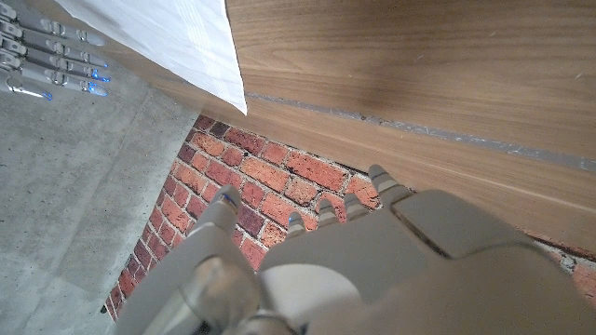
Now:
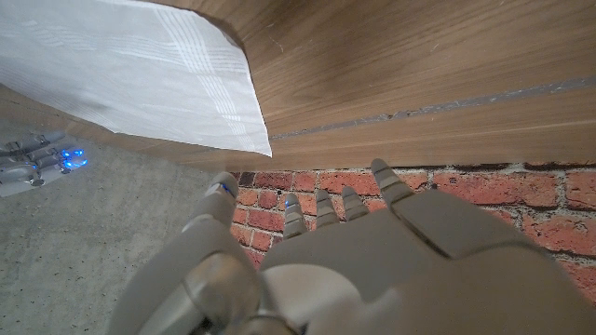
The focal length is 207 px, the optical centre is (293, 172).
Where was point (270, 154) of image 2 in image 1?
[245, 112]
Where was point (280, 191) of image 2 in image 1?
[247, 153]
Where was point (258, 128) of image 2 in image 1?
[233, 78]
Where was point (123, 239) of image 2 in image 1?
[65, 142]
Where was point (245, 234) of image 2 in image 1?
[199, 183]
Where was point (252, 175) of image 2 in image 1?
[226, 127]
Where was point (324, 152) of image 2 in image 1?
[298, 130]
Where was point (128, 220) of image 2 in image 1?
[77, 124]
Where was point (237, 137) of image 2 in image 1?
[212, 79]
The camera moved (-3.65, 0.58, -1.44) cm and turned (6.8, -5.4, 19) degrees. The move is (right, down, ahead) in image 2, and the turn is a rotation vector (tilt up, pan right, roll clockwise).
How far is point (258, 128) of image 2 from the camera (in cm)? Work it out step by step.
In image 1: (233, 78)
Lens distortion: small, but non-square pixels can throw off triangulation
Estimated depth: about 38.8 cm
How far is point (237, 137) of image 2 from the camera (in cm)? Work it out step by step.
In image 1: (212, 79)
Lens distortion: small, but non-square pixels can throw off triangulation
Estimated depth: about 44.5 cm
